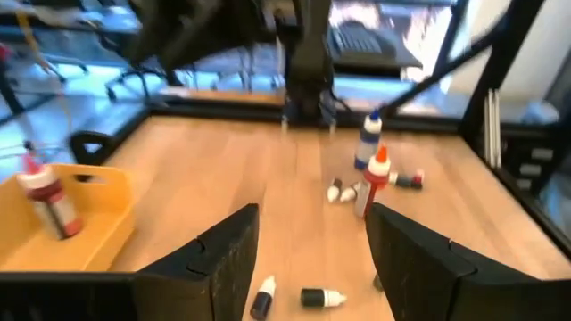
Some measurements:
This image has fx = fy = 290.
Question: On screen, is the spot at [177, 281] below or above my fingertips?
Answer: below

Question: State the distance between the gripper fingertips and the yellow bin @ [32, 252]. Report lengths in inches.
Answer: 16.0

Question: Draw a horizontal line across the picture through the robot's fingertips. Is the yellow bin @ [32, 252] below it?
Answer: yes

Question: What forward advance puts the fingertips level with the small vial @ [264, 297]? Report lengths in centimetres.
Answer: 13.9

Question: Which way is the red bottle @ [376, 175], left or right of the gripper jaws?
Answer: right

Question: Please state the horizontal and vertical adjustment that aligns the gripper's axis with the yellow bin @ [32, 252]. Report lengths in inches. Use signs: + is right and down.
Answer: (-12.6, 6.5)

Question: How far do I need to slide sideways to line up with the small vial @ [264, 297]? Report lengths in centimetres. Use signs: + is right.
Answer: -3.5

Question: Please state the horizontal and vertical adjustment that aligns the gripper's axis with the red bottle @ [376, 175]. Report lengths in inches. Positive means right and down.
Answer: (4.2, 3.6)

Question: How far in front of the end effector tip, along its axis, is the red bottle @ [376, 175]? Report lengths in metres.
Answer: 0.258

